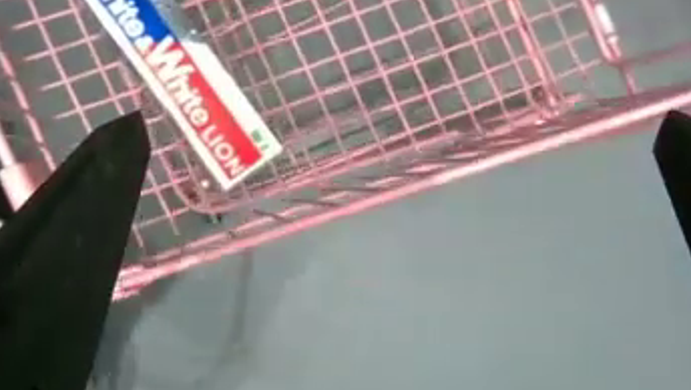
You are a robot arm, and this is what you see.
Operator: Checking: how far is point (386, 238) from point (569, 322), in cm?
Robot: 34.2 cm
Operator: Estimate how far from the lens point (332, 276) is. [cm]
Robot: 106.7 cm
Operator: Could you estimate how far point (454, 208) is from the camera, in cm?
Robot: 108.1 cm
Operator: is point (386, 238) nearer to camera compared to point (219, 131)
(yes/no)
Robot: No
Operator: Tell me how far into the scene point (629, 380) sits, measured from the camera. [cm]
Robot: 113.2 cm
